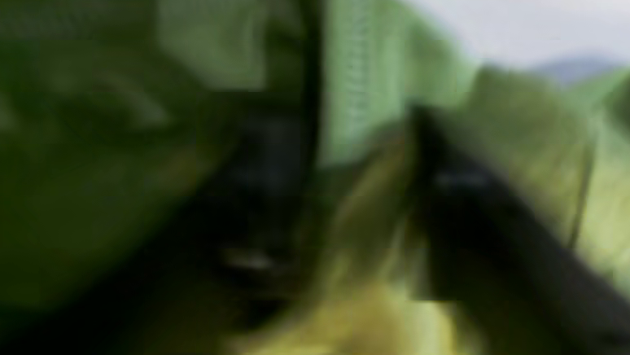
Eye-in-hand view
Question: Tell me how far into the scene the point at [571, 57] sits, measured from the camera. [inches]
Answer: 5.2 inches

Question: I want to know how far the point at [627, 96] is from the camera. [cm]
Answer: 13.2 centimeters

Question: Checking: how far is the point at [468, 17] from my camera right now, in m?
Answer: 0.125 meters

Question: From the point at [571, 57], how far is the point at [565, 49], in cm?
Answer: 0.3 centimeters

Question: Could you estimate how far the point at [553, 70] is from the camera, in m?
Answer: 0.131 meters

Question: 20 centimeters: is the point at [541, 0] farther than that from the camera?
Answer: no

